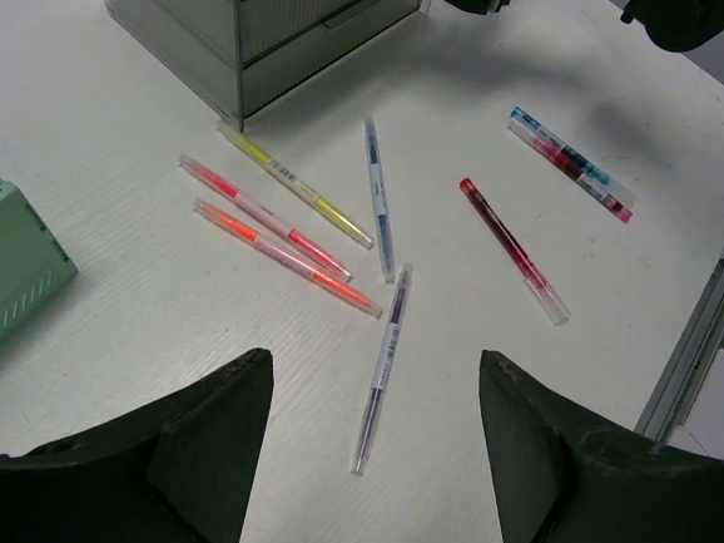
(1) If the red pen at x=555, y=307 were reflected across the gripper in the camera view, which side of the gripper would it end up on, left or right?
Solution: left
(2) To make the blue pen at x=371, y=141 bump the red pen at x=555, y=307 by a sideways shove, should the shove go rightward or leftward, as the camera sees it?
Solution: rightward
